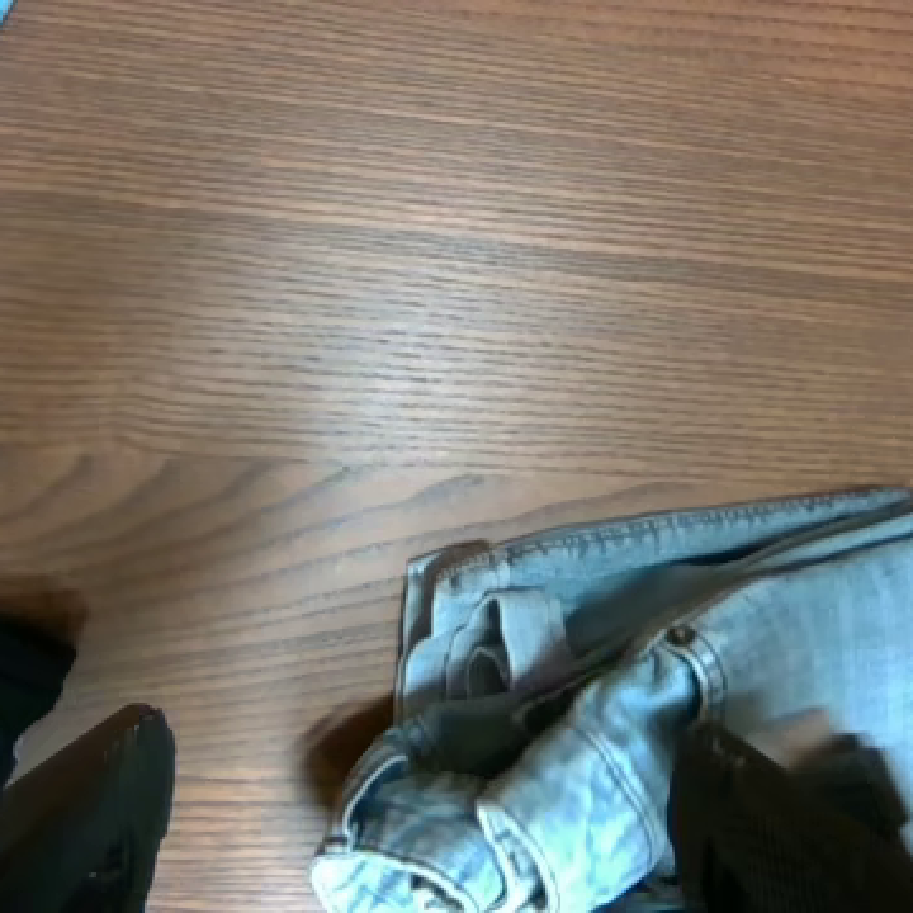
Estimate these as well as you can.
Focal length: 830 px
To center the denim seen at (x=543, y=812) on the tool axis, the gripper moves 37mm right and 136mm down.
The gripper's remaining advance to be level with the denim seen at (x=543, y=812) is 108mm.
